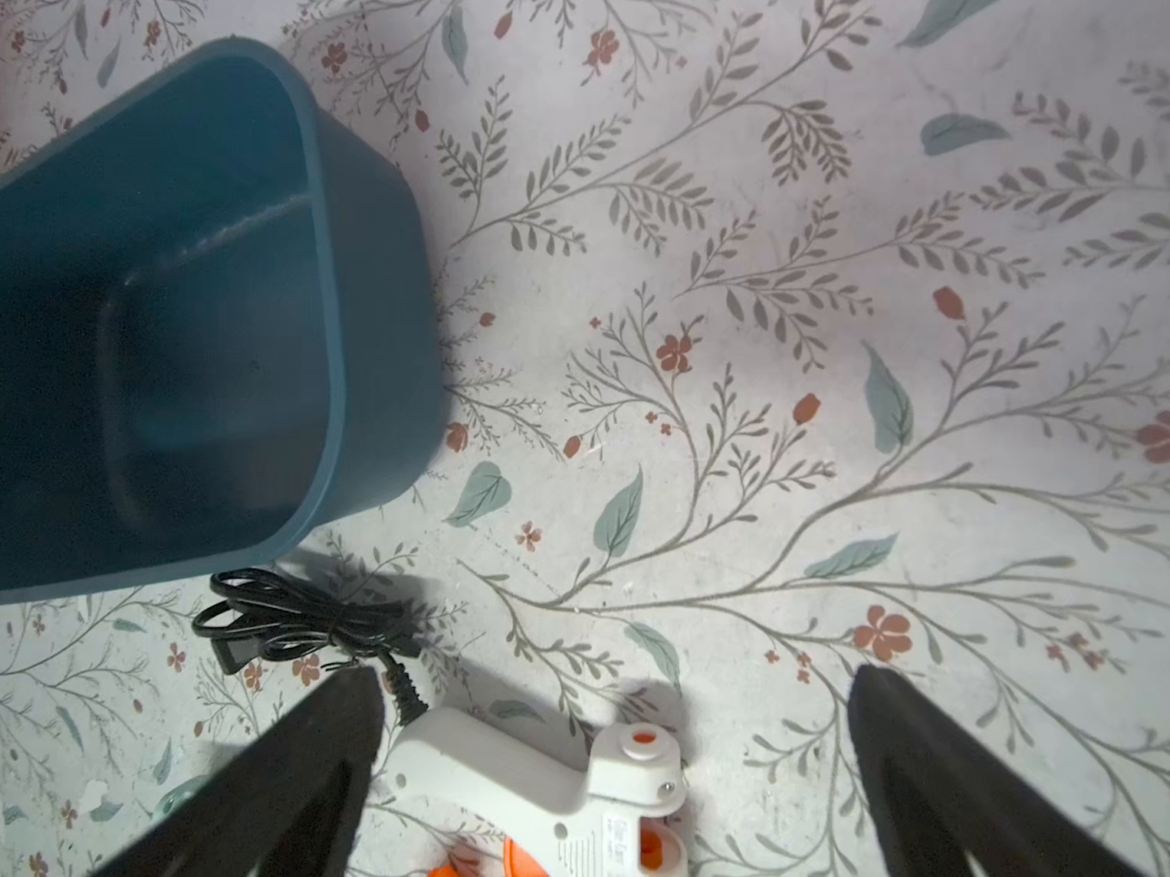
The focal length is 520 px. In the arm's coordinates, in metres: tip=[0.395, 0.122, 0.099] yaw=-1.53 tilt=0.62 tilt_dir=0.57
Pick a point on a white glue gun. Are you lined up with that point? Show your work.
White glue gun: pixel (571, 814)
Going straight down, the gripper lands at: (706, 579)
Gap right in the picture ≈ -0.042 m
Gap up in the picture ≈ -0.071 m
Picture right, in the arm's axes = (cos(yaw), sin(yaw)) = (cos(-1.53), sin(-1.53)) = (0.041, -0.999)
Picture up, in the arm's axes = (-sin(yaw), cos(yaw)) = (0.999, 0.041)
Move = gap right × picture right + gap up × picture up = -0.042 × (0.041, -0.999) + (-0.071) × (0.999, 0.041) = (-0.073, 0.039) m
Goal = tip + move = (0.395, 0.122) + (-0.073, 0.039) = (0.322, 0.161) m
Length of the move = √((-0.073)² + 0.039²) = 0.083 m
Lined up (within 0.02 m)? 0.083 ≥ 0.02, so no
